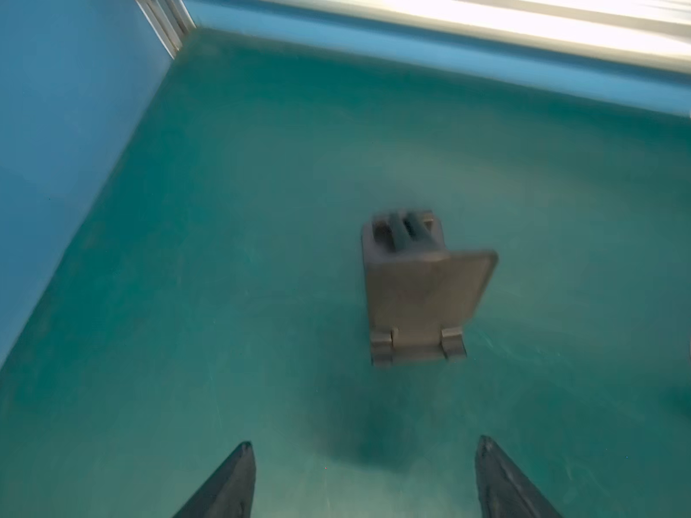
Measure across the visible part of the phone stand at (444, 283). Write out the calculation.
Real size ≈ 6.8 cm
Opposite edges: (365, 290), (489, 280)
Size in pixels = √((489 − 365)² + (290 − 280)²) = 124 px
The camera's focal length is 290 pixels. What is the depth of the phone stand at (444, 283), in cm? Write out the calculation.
Distance from the camera = focal length × real size ÷ size in pixels = 290 × 6.8 ÷ 124 = 15.9 cm
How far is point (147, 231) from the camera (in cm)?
27.2
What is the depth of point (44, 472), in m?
0.220
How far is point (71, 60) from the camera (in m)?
0.289
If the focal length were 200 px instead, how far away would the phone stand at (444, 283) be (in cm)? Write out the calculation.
Distance from the camera = focal length × real size ÷ size in pixels = 200 × 6.8 ÷ 124 = 11.0 cm
